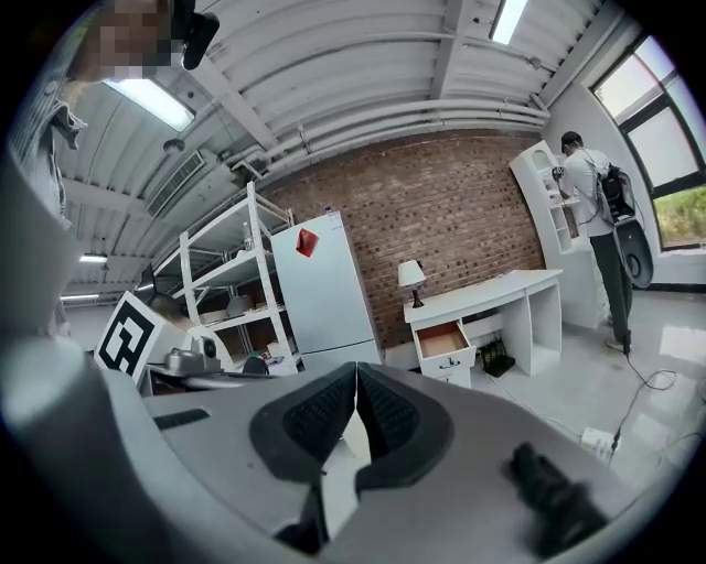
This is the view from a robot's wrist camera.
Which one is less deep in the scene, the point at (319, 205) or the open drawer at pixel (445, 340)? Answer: The open drawer at pixel (445, 340).
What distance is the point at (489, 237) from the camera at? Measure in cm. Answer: 145.9 cm.
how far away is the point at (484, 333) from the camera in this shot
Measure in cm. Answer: 126.1 cm.
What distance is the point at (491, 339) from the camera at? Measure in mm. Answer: 1372 mm.
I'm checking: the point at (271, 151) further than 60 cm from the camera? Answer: Yes.
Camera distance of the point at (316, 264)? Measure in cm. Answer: 103.9 cm.
